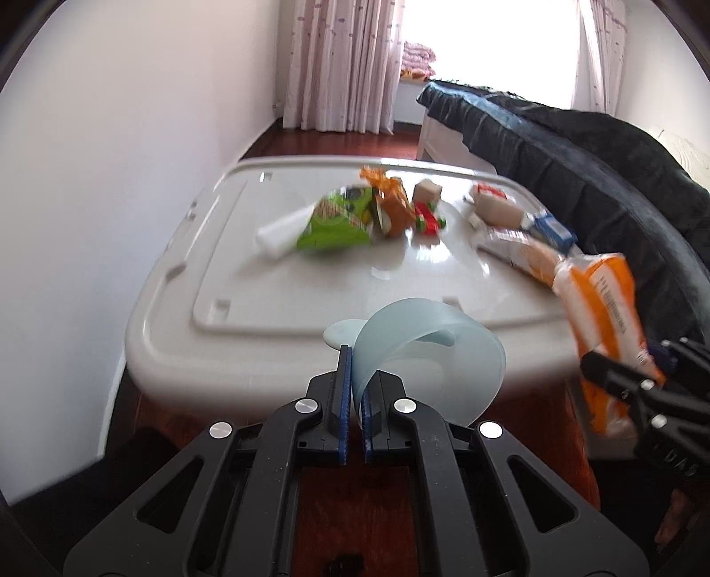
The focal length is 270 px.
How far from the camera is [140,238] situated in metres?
0.490

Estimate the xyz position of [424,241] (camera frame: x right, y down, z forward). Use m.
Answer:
(0.085, -0.060, 0.333)

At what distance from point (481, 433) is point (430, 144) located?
1.475 meters

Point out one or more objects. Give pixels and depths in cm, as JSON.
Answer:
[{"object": "white table", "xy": [284, 284], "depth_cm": 26.1}, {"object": "pale blue cup", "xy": [428, 351], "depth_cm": 14.3}]

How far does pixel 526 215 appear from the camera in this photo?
1.112ft

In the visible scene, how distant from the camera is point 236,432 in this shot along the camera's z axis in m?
0.062

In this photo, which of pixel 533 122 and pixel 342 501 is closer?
pixel 342 501

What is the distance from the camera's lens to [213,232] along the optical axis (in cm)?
30.6

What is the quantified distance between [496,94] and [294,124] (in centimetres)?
148.7

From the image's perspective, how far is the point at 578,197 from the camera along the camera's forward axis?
1.211ft

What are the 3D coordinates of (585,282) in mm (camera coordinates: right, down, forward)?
(136, -3, 120)

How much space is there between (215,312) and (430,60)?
2329 millimetres

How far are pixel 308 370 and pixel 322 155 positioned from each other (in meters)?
1.511

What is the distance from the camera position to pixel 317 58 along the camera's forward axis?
4.366 feet

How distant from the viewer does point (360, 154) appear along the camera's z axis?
4.926 ft

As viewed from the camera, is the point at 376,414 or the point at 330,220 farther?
the point at 330,220

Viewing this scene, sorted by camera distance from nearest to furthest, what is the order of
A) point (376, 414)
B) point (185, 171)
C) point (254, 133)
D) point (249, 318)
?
1. point (376, 414)
2. point (249, 318)
3. point (185, 171)
4. point (254, 133)

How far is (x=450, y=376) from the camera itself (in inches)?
5.21
